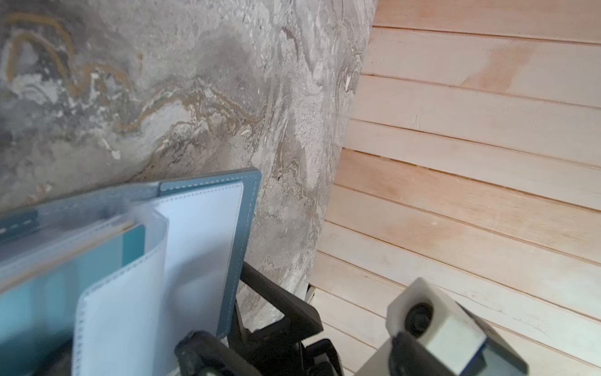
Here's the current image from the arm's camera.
Is it the surface at column 356, row 138 or the surface at column 174, row 127 that's closer to the camera?
Answer:
the surface at column 174, row 127
how far between the surface at column 174, row 127 and the surface at column 532, row 285
Measure in m.
Answer:
0.598 metres
I want the one farther from the camera, the surface at column 532, row 285 or the surface at column 122, row 101.
Answer:
the surface at column 532, row 285
